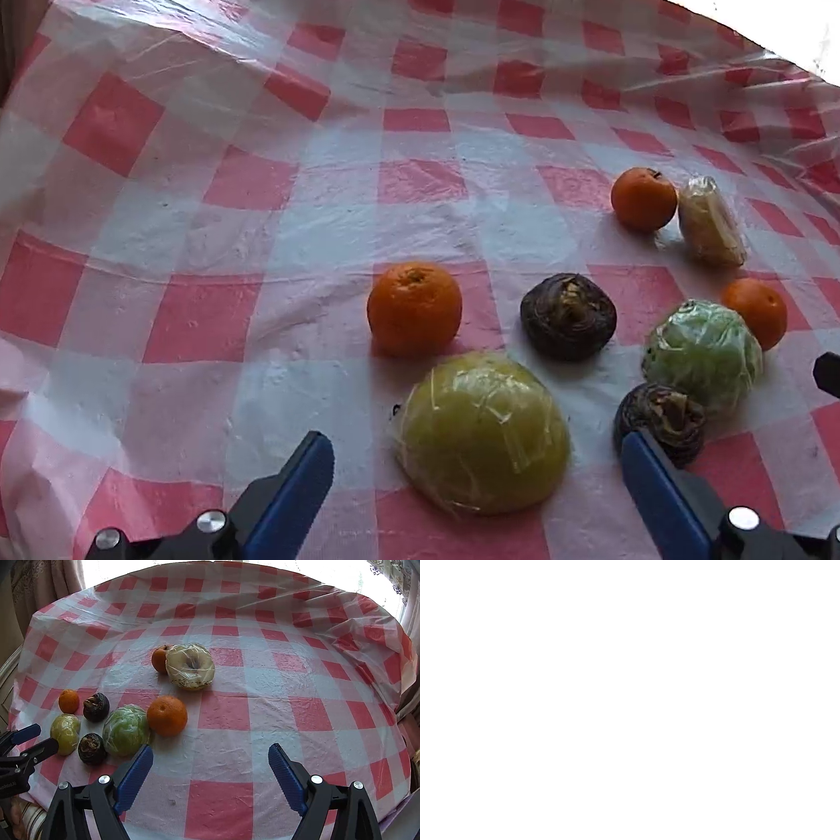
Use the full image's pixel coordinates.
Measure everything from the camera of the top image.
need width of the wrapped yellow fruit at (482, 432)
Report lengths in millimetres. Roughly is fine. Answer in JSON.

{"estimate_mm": 58}

